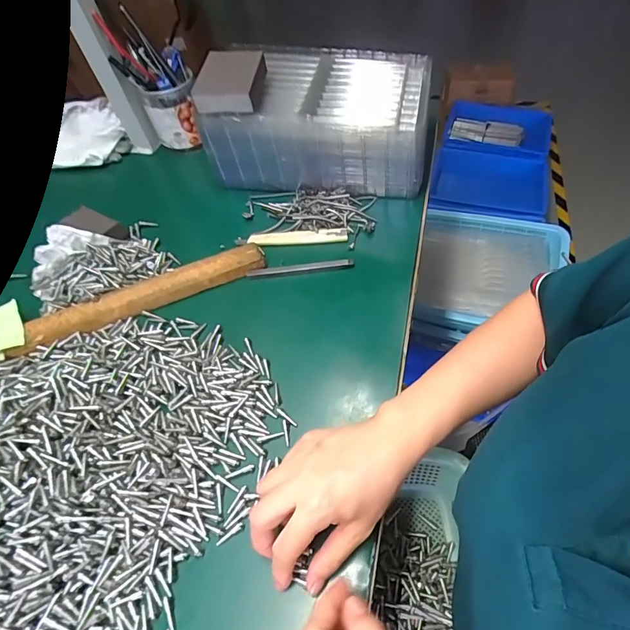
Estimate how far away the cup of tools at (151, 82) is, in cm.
56.9
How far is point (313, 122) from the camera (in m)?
0.503
